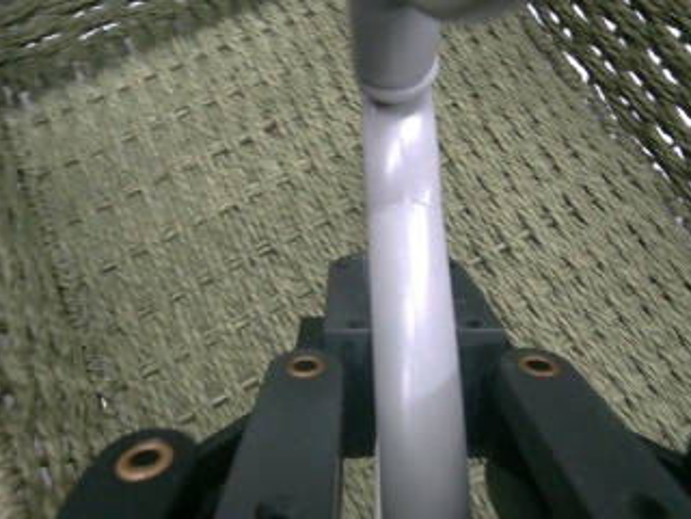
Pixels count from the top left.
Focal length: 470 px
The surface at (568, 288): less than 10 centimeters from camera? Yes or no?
No
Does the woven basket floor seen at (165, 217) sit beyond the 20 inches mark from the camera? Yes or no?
No
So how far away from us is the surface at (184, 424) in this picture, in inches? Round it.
7
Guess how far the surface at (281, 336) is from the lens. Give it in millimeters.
186
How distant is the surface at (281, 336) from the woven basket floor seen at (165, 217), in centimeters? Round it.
7
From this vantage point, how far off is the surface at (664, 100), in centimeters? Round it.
19
